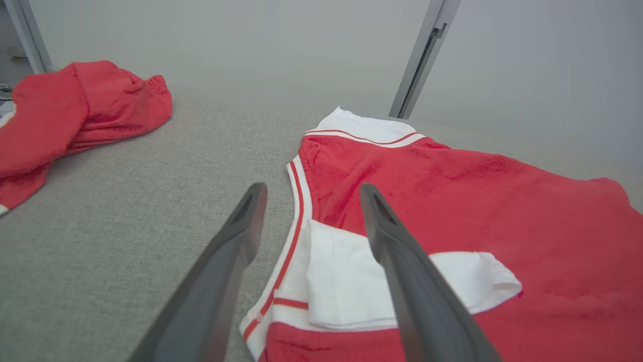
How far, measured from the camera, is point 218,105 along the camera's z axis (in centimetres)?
34.5

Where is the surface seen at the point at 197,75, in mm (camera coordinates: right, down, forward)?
(-338, -276, 663)

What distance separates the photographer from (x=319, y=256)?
6.13 inches

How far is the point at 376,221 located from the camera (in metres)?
0.084

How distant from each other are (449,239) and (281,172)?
0.532 feet

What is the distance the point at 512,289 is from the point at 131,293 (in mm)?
227

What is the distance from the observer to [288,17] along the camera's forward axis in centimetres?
57.6

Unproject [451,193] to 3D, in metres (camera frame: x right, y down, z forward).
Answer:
(0.135, 0.019, 0.251)

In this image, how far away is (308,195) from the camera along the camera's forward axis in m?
0.216

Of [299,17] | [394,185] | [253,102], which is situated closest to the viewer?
[394,185]

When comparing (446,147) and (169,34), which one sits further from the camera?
(169,34)

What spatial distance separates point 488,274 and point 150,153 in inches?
11.72

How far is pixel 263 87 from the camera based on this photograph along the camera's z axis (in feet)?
2.236

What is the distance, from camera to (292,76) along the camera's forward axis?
661 mm

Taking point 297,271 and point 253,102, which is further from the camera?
point 253,102

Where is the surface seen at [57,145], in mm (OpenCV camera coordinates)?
(-217, -25, 190)

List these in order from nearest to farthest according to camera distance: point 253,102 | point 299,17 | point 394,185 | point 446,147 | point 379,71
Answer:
point 394,185 → point 446,147 → point 253,102 → point 299,17 → point 379,71

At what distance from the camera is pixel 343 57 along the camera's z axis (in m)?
0.630

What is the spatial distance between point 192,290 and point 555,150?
2.023 ft

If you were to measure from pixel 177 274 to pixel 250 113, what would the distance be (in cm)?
23.8

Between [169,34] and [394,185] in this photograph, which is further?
[169,34]

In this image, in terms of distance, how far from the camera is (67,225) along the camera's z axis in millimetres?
163

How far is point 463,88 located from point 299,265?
0.726 meters
